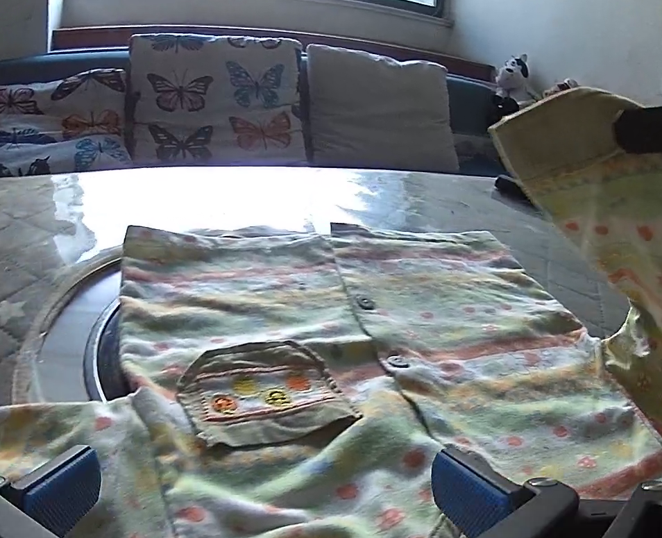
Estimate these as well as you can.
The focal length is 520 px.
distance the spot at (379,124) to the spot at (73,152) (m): 1.1
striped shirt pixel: (334,352)
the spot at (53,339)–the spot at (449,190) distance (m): 0.5
